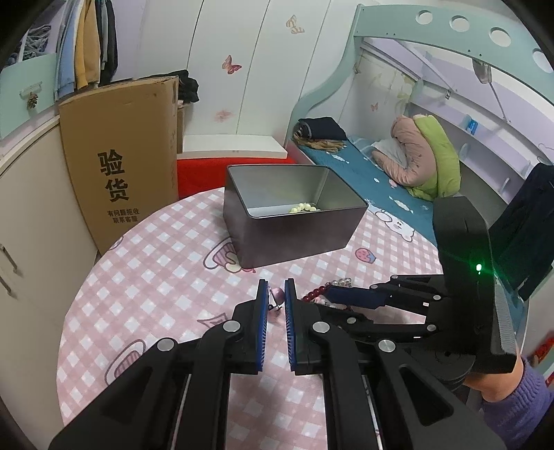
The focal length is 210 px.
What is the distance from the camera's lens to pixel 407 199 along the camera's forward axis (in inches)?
45.75

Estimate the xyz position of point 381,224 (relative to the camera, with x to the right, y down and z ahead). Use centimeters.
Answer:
(17.4, -1.2, 33.2)

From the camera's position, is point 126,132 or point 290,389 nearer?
point 290,389

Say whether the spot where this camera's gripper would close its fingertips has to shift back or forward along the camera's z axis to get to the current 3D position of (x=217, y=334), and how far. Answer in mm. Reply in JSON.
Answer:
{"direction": "back", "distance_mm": 58}

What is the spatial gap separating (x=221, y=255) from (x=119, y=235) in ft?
2.86

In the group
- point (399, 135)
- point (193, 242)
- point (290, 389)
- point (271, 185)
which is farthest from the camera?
point (399, 135)

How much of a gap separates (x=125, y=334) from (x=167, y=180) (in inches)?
28.49

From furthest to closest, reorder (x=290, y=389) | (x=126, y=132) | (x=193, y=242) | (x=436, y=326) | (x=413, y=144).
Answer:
1. (x=413, y=144)
2. (x=126, y=132)
3. (x=193, y=242)
4. (x=290, y=389)
5. (x=436, y=326)

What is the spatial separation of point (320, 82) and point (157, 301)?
5.389 ft

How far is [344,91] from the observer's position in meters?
1.35

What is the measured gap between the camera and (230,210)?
0.22 m

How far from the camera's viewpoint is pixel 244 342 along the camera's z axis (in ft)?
0.24

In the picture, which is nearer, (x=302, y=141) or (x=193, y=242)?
(x=193, y=242)

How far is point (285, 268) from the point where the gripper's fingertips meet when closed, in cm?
9.8

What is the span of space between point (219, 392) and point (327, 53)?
1.72 metres

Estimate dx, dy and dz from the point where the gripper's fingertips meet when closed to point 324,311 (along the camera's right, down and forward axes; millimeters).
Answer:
(38, 29, 30)

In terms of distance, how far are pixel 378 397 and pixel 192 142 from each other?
4.529 ft

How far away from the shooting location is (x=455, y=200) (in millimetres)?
81

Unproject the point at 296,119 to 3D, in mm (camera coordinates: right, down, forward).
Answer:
(137, -827, 1411)

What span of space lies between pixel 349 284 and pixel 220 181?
112.9cm

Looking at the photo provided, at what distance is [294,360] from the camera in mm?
68

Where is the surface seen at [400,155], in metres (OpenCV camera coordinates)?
(0.872, -0.551, 1.284)

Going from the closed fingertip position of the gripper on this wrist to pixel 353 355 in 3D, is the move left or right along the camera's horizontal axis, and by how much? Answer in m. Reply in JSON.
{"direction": "right", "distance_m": 0.026}

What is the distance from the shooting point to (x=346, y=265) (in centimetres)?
24.9

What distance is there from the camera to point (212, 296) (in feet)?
0.60

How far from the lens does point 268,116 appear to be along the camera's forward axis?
1.37 m

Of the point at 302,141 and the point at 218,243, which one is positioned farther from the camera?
the point at 302,141
